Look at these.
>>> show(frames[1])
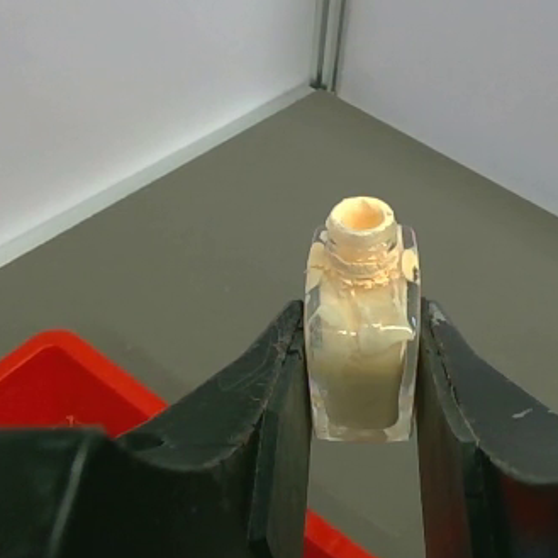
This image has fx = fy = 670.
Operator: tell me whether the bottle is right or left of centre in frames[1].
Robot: right
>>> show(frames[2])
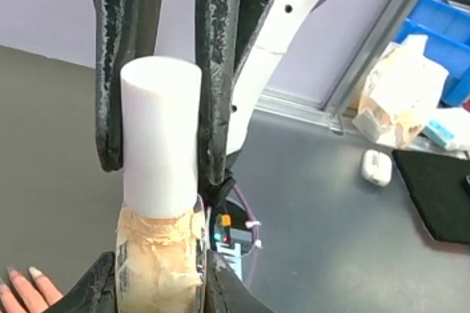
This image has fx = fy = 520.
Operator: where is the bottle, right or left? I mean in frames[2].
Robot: left
